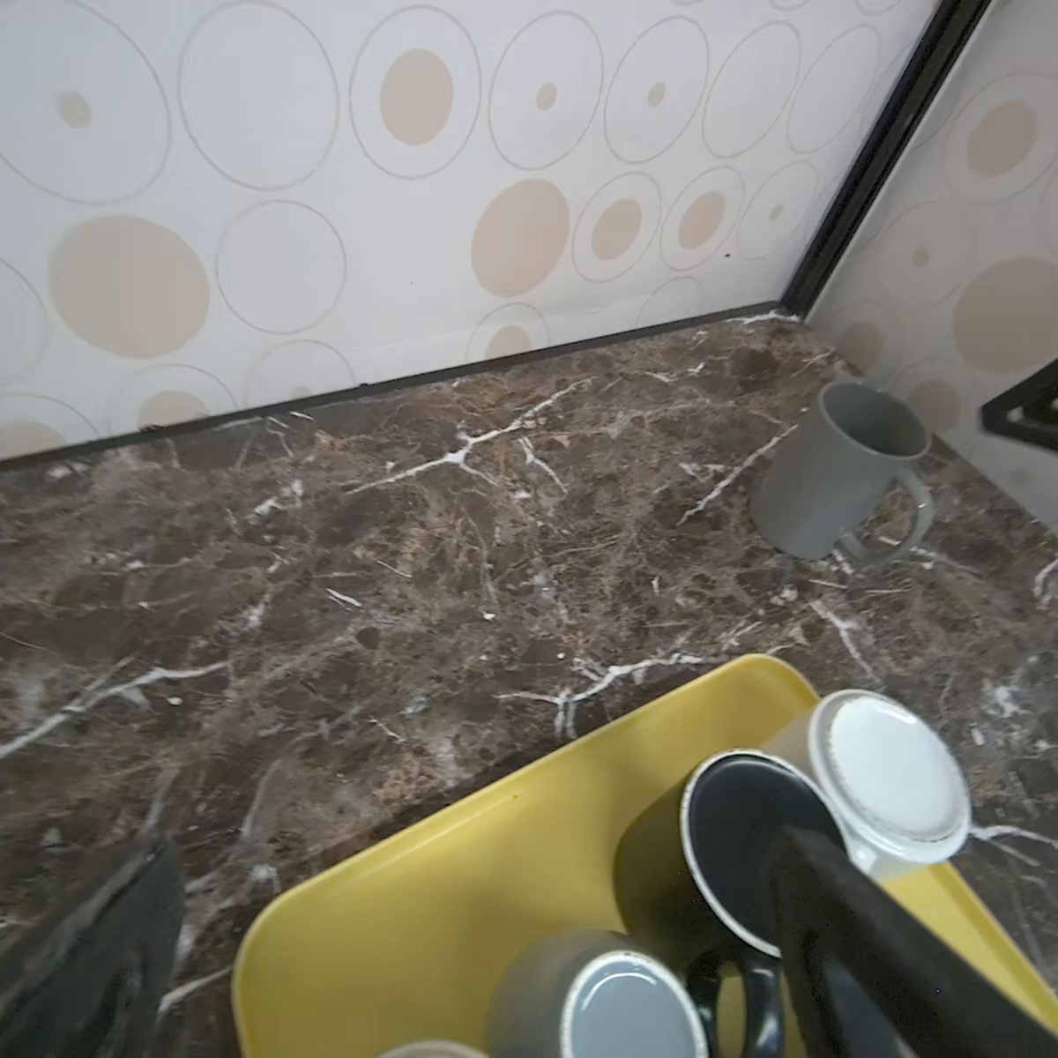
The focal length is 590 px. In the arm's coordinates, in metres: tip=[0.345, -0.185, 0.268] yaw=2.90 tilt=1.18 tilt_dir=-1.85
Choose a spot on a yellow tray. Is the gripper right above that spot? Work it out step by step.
Yellow tray: pixel (372, 960)
Where the gripper would land: (420, 1012)
Error right in the image: about -0.024 m
Error up in the image: about 0.020 m
Image right, in the arm's axes = (cos(yaw), sin(yaw)) = (cos(2.90), sin(2.90)) = (-0.971, 0.239)
Image up, in the arm's axes = (-sin(yaw), cos(yaw)) = (-0.239, -0.971)
Move = error right * image right + error up * image up = -0.024 * (-0.971, 0.239) + 0.020 * (-0.239, -0.971) = (0.019, -0.025) m
Goal = tip + move = (0.345, -0.185) + (0.019, -0.025) = (0.364, -0.210) m
Distance to move = sqrt(0.019^2 + (-0.025)^2) = 0.031 m
Lined up (within 0.02 m)? 0.031 >= 0.02, so no
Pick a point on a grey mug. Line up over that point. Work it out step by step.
Grey mug: pixel (853, 446)
Where the gripper would land: (420, 1012)
Error right in the image: about 0.281 m
Error up in the image: about 0.285 m
Image right, in the arm's axes = (cos(yaw), sin(yaw)) = (cos(2.90), sin(2.90)) = (-0.971, 0.239)
Image up, in the arm's axes = (-sin(yaw), cos(yaw)) = (-0.239, -0.971)
Move = error right * image right + error up * image up = 0.281 * (-0.971, 0.239) + 0.285 * (-0.239, -0.971) = (-0.341, -0.210) m
Goal = tip + move = (0.345, -0.185) + (-0.341, -0.210) = (0.004, -0.395) m
Distance to move = sqrt((-0.341)^2 + (-0.210)^2) = 0.400 m
Lined up already (within 0.02 m)? 0.400 >= 0.02, so no
